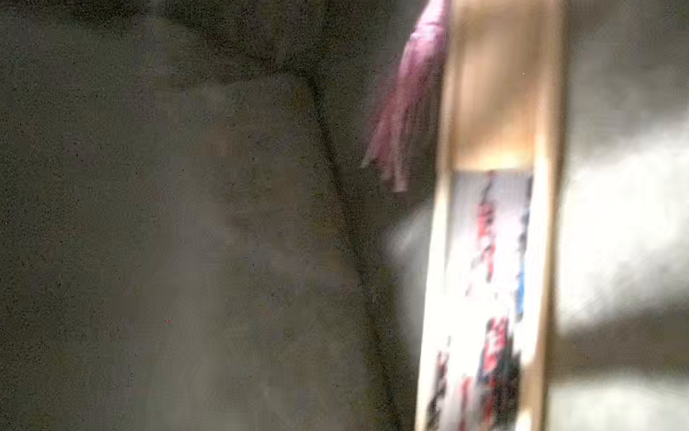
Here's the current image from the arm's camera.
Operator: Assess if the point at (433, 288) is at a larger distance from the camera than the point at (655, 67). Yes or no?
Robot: yes
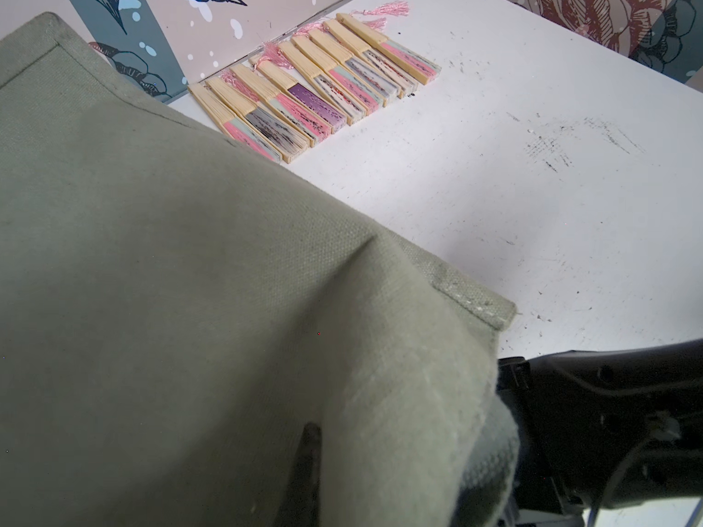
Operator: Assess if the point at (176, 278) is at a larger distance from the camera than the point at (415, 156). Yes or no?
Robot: no
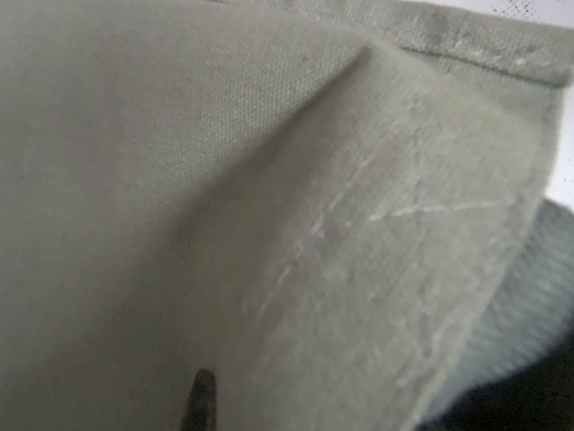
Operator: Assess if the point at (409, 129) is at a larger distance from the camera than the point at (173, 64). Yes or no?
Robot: no
